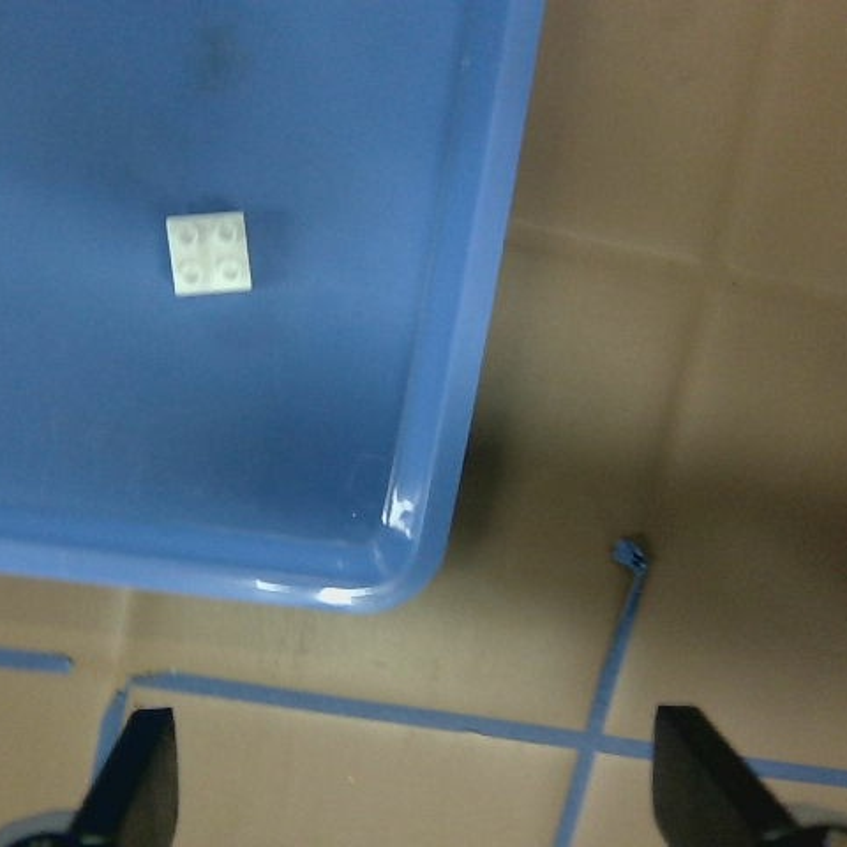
Operator: In this camera frame, is the white block at (207,246) above or below where the gripper is pointing, i.e. should it move up or down?
Robot: up
Operator: alignment move for the blue tray at (36,413)?
Robot: left: 15.6 centimeters and up: 4.0 centimeters
Operator: With 10 centimeters more along my pointing direction, would I still be short of the white block at (207,246)? True or false?
Robot: true
Operator: The white block at (207,246) — left of the gripper or not? True or false?
Robot: true
Operator: Suppose you drive the end effector forward by 14 centimeters. Would you still come up short of the blue tray at (36,413)? True or false?
Robot: true
